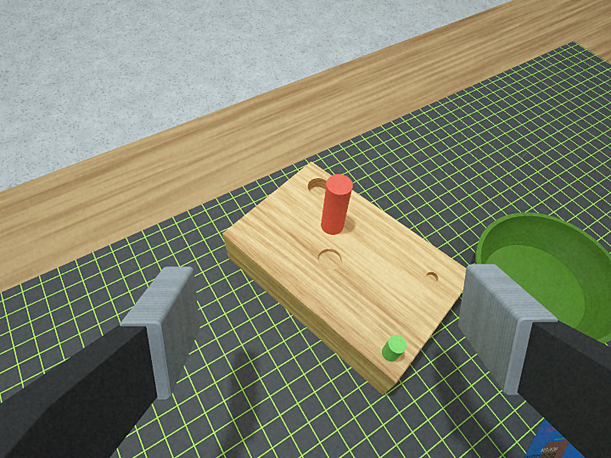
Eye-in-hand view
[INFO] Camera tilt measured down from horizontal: 57°
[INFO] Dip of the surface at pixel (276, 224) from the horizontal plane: 0°
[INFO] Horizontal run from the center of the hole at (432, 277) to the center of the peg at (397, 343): 2 in
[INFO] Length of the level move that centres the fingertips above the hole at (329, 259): 2 in
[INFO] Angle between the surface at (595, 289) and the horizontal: 60°
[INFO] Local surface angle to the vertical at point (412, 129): 90°
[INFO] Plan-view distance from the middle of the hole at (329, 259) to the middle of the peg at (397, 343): 2 in
